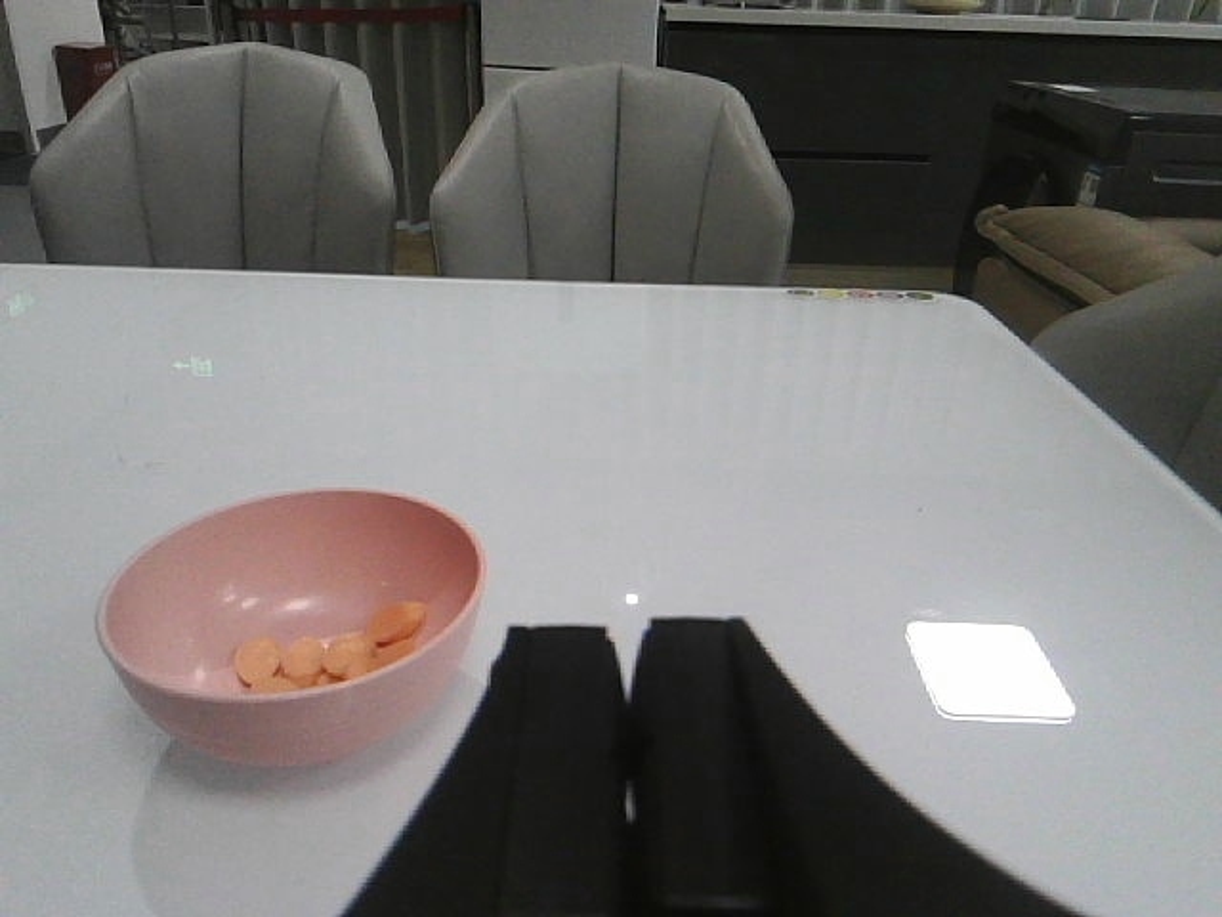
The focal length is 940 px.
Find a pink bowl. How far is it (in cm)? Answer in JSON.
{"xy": [291, 564], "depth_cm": 40.1}
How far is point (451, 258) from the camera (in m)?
1.24
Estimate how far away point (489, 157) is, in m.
1.25
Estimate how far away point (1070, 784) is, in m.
0.35
